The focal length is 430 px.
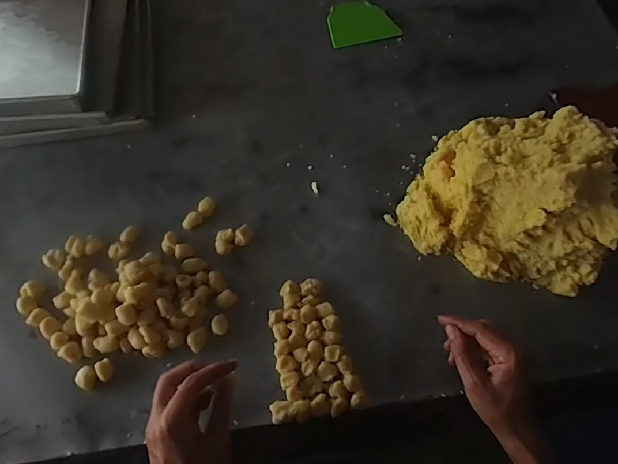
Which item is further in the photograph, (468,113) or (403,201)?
(468,113)

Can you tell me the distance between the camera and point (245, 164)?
0.628 m

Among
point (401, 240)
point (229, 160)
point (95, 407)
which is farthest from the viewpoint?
point (229, 160)

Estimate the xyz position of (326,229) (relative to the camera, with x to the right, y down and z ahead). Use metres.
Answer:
(0.023, -0.003, 0.577)

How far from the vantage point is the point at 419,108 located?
67.8cm

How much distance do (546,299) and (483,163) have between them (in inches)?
7.48

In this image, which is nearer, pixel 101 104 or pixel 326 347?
pixel 326 347

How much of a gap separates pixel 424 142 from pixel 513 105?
171 millimetres

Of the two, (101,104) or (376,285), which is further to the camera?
(101,104)

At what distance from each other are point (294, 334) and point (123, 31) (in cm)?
55.5

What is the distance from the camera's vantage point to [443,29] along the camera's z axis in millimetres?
760

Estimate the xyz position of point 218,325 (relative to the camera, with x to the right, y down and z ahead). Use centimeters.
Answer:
(-10.4, 10.9, 50.9)

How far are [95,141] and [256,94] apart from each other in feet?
0.809

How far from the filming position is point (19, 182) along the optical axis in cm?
61.4

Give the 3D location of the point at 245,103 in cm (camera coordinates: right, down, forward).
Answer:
(-9.8, -19.9, 67.8)

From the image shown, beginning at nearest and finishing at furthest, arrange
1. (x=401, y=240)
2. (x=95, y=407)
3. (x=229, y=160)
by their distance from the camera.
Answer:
(x=95, y=407) < (x=401, y=240) < (x=229, y=160)

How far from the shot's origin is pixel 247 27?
2.487 feet

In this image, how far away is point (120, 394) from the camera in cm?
49.2

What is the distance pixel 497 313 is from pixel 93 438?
474 mm

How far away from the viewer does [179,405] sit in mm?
384

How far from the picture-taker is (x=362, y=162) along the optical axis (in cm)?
62.9

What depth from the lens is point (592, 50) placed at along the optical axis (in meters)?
0.766

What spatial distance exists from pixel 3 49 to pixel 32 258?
0.320m
